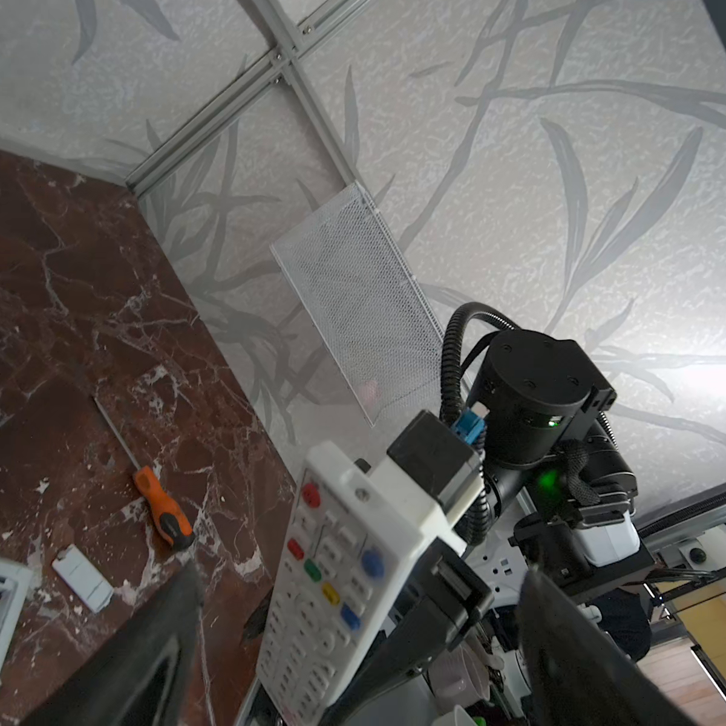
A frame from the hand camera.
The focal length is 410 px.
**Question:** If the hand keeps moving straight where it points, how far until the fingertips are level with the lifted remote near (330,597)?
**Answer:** 3.7cm.

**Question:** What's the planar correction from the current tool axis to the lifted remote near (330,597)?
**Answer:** Left 0.9cm and down 5.2cm.

